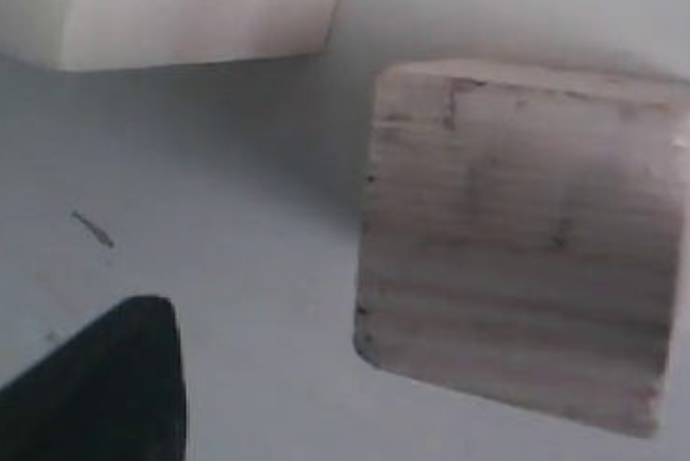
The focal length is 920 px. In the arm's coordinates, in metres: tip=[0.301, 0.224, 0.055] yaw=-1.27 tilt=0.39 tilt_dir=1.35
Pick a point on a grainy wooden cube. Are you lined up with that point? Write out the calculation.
Grainy wooden cube: pixel (529, 239)
Going straight down, the gripper lands at: (529, 297)
Error right in the picture ≈ 0.000 m
Error up in the picture ≈ 0.009 m
Picture right, in the arm's axes = (cos(yaw), sin(yaw)) = (cos(-1.27), sin(-1.27)) = (0.296, -0.955)
Picture up, in the arm's axes = (-sin(yaw), cos(yaw)) = (0.955, 0.296)
Move = error right × picture right + error up × picture up = 0.000 × (0.296, -0.955) + 0.009 × (0.955, 0.296) = (0.009, 0.003) m
Goal = tip + move = (0.301, 0.224) + (0.009, 0.003) = (0.310, 0.227) m
Distance to move = √(0.009² + 0.003²) = 0.009 m
Lined up (within 0.02 m)? 0.009 < 0.02, so yes
